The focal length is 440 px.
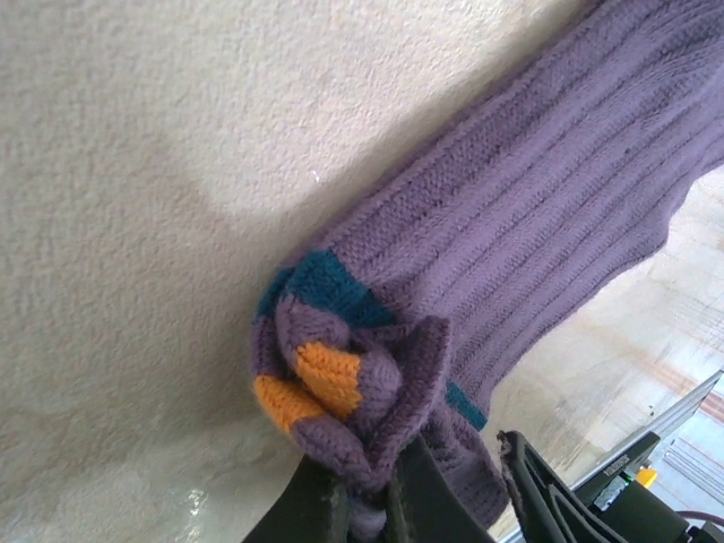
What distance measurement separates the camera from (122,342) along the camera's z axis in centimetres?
6.8

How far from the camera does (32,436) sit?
0.067m

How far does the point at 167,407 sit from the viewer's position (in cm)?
7.9

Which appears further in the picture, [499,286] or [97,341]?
[499,286]

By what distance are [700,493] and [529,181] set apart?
0.768 metres

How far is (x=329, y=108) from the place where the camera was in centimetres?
6.8

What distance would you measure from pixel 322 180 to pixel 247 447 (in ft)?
0.202

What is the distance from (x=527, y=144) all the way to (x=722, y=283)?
1.008ft

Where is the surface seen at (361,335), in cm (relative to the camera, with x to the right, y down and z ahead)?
(0.1, 1.3, 8.9)

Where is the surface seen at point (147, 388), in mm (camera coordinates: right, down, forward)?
(-36, 20, 74)

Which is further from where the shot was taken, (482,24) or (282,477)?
(282,477)

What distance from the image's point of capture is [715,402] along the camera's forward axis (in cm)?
60.0

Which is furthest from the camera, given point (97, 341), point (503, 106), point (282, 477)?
point (282, 477)

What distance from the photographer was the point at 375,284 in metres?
0.086

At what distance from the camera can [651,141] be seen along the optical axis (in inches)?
4.95

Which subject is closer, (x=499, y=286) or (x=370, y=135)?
(x=370, y=135)

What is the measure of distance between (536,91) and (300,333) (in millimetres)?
67

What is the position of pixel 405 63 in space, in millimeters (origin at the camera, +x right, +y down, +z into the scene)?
(8, -34, 72)

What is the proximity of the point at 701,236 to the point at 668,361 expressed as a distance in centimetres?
15.1

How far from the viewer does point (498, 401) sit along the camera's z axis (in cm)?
16.8

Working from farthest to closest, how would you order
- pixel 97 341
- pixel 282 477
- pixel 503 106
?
pixel 282 477, pixel 503 106, pixel 97 341

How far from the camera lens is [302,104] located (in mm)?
66
